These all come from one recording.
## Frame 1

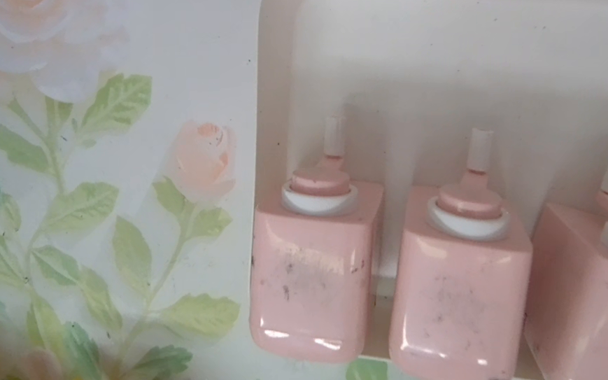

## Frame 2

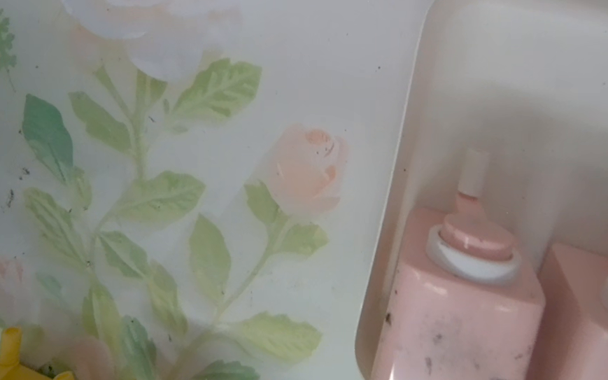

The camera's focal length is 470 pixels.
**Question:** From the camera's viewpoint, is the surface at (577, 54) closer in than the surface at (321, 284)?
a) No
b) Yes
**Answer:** b

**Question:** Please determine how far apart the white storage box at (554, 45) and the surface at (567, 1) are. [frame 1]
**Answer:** 2.2 cm

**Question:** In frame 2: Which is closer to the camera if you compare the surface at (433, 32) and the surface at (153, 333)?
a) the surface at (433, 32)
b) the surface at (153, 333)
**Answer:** a

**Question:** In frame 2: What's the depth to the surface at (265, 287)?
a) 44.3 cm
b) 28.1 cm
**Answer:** b

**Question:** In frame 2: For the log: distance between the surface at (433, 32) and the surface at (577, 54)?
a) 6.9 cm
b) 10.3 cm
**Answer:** a

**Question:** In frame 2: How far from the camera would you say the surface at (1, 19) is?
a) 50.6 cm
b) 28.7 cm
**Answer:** b

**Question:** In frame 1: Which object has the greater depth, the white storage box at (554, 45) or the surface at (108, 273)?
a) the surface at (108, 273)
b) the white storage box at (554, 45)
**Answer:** a

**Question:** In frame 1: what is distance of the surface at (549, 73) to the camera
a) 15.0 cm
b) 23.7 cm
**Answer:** b

